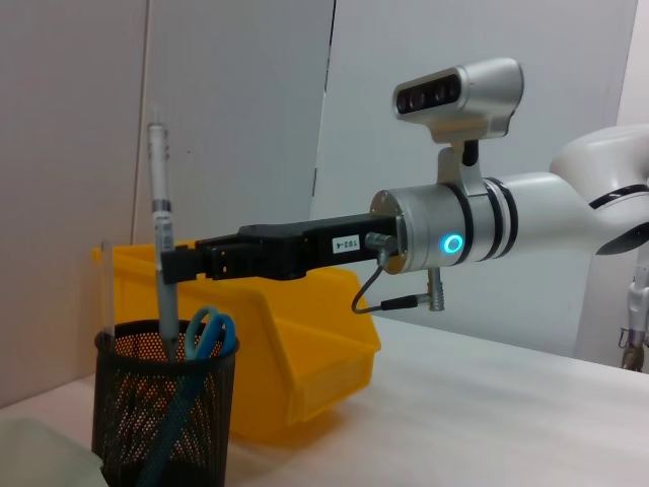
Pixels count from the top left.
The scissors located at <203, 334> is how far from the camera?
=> 38.1 centimeters
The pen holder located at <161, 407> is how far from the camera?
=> 33.2 centimeters
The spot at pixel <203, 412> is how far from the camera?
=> 34.8 centimeters
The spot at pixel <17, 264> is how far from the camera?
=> 47.9 centimeters
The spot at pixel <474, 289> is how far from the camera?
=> 87.1 centimeters
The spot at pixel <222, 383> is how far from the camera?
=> 35.8 centimeters
